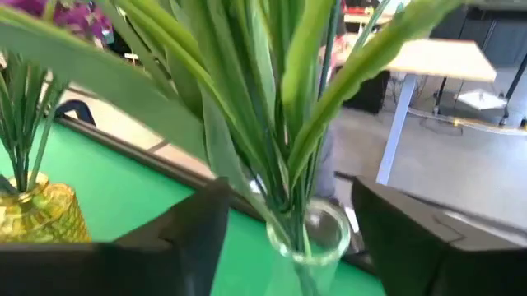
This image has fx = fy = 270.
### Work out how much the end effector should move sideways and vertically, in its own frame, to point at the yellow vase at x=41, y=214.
Left: 8.7in; down: 3.7in

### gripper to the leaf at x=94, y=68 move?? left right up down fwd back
Left: 2.7in; up: 1.9in; back: 0.1in

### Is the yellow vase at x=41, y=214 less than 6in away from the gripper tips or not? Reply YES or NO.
NO

